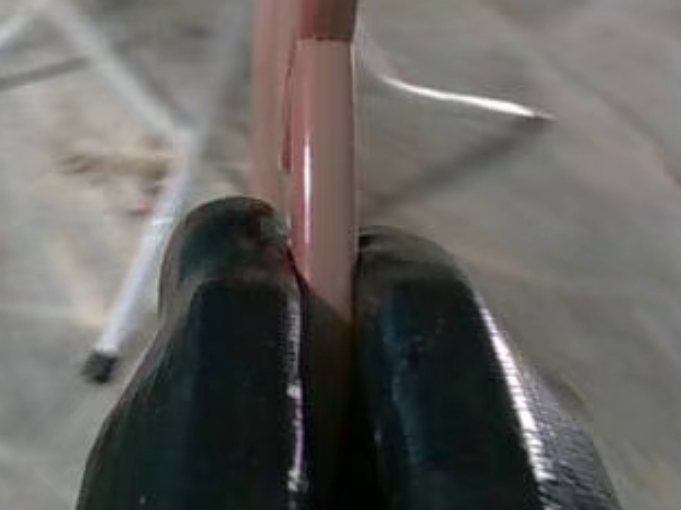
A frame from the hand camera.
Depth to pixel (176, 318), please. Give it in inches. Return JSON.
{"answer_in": 2.7}
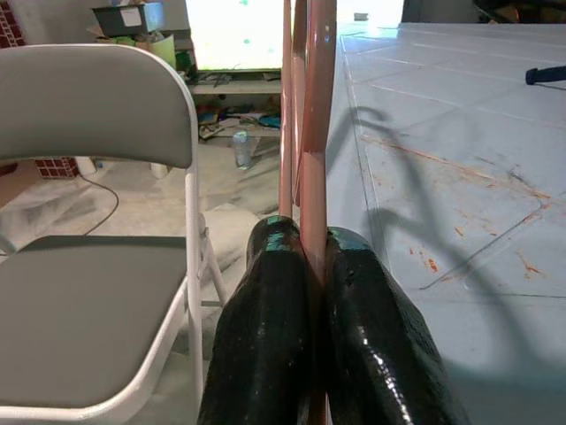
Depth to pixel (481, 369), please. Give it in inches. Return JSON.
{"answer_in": 4.6}
